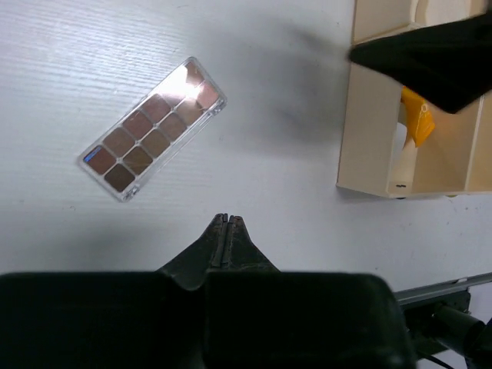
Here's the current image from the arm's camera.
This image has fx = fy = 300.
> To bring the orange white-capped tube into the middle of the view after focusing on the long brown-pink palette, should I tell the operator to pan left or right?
right
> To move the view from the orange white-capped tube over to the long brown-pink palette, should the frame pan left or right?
left
